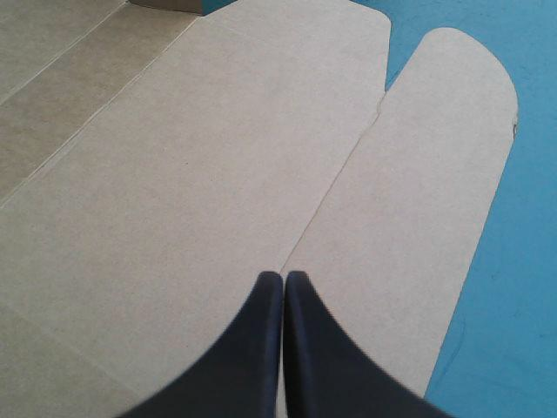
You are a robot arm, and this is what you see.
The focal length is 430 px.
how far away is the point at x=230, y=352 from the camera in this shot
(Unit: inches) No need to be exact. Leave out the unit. 3
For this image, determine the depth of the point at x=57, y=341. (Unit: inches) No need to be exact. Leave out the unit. 10
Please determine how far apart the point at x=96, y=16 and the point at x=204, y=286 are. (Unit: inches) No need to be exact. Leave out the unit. 12
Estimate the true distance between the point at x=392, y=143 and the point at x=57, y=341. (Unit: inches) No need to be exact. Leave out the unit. 10
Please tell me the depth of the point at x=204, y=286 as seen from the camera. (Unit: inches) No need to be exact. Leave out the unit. 10
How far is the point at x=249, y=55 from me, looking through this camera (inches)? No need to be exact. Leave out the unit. 15
